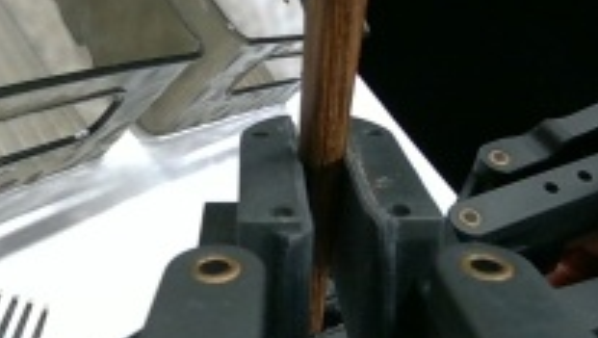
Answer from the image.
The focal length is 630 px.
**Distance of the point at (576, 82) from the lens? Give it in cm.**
106.8 cm

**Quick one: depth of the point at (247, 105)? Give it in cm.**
36.9 cm

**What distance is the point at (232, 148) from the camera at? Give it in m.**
0.357 m

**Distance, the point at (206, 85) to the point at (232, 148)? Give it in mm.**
74 mm

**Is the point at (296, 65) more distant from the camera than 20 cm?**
Yes

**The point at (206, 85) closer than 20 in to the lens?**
Yes

